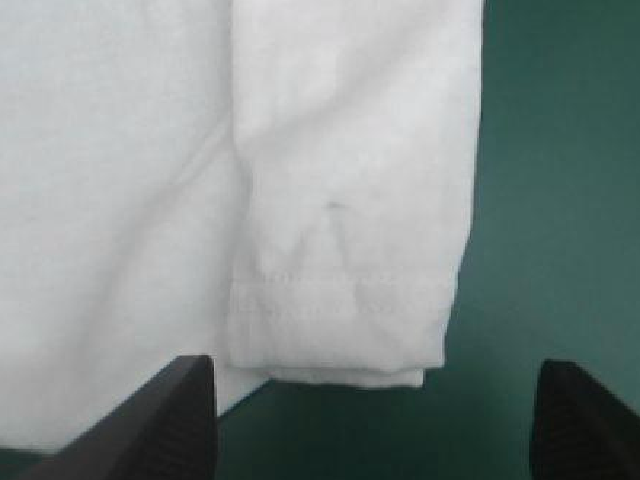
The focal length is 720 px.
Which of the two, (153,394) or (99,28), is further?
(99,28)

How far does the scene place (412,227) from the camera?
164 mm

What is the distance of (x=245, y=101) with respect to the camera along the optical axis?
0.179 metres

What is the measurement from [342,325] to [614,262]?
3.01 inches

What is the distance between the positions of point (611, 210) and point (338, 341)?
83mm

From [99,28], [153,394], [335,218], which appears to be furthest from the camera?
[99,28]

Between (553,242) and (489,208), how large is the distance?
0.061 feet

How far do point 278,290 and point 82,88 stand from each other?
0.085 m

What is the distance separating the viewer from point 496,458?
17.7 cm

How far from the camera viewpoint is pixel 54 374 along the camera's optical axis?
188 mm

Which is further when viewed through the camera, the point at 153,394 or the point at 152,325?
the point at 152,325

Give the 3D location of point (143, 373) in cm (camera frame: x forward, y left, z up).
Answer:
(18.7, 4.4, -3.4)

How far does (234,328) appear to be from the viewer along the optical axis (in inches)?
6.63

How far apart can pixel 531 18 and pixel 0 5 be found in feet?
0.483

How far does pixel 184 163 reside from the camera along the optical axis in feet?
0.635

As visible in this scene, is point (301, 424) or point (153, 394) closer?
point (153, 394)

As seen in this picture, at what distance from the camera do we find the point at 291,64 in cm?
18.1

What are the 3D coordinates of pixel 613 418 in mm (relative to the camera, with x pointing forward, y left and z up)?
(95, -39, -24)

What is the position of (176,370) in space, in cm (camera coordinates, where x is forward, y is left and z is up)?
(11.3, 2.2, -2.0)

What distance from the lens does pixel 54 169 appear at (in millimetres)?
197

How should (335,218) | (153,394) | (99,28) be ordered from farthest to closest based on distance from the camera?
(99,28) > (335,218) > (153,394)

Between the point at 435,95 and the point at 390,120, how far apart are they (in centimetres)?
1.3

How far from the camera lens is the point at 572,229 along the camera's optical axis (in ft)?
0.604
